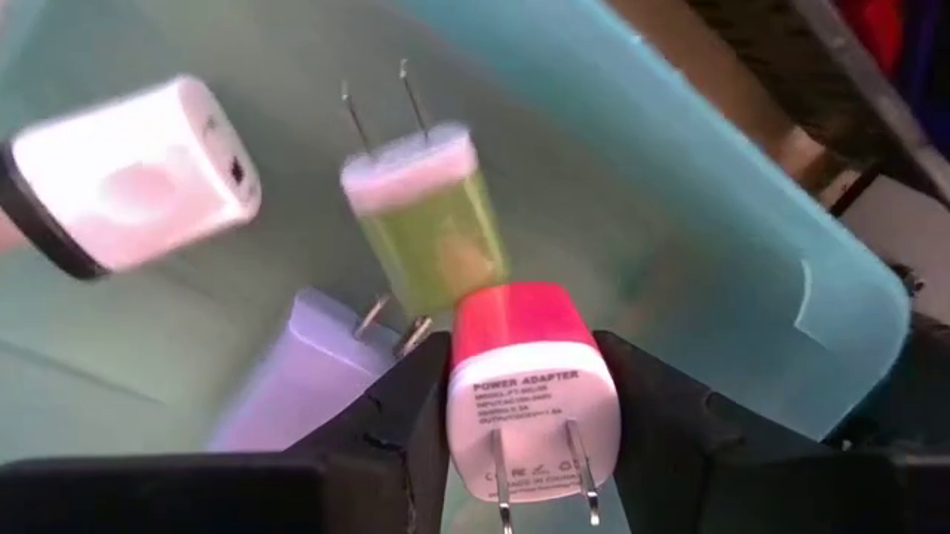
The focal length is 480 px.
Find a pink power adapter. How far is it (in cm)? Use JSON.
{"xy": [523, 389], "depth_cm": 7.9}
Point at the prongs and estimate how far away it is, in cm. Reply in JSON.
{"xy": [581, 459], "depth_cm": 8.1}
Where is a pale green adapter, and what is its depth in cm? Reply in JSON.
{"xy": [423, 223], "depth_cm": 9.6}
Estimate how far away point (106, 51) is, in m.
0.10
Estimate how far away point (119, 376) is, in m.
0.13
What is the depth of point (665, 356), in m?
0.17
